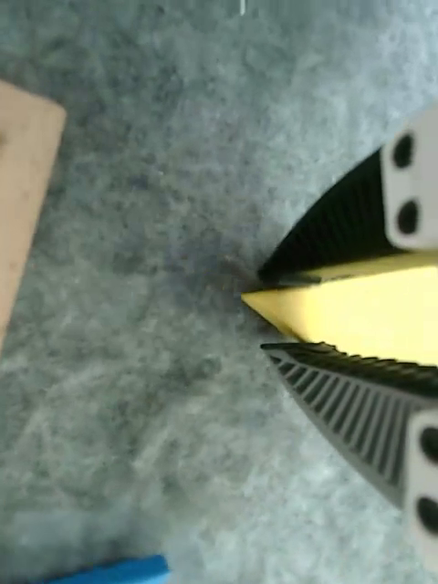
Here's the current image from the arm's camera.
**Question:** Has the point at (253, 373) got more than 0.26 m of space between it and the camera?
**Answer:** No.

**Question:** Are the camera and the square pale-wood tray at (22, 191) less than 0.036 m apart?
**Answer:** No.

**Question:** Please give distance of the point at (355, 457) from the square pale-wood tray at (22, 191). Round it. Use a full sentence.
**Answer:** The Euclidean distance from the point at (355, 457) to the square pale-wood tray at (22, 191) measures 0.09 m.

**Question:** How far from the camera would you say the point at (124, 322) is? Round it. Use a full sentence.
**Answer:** The distance between the lens and the point at (124, 322) is 0.10 m.

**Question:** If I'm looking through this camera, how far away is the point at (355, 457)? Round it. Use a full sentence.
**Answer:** The camera sees the point at (355, 457) at a depth of 0.09 m.

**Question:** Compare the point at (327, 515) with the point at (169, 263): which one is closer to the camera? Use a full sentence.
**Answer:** Of the point at (169, 263) and the point at (327, 515), the one nearer the lens is the point at (169, 263).

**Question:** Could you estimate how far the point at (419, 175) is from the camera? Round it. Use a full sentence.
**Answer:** The range from the camera to the point at (419, 175) is 0.07 m.

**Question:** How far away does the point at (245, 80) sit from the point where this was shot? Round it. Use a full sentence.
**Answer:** In this image, the depth of the point at (245, 80) is roughly 0.11 m.

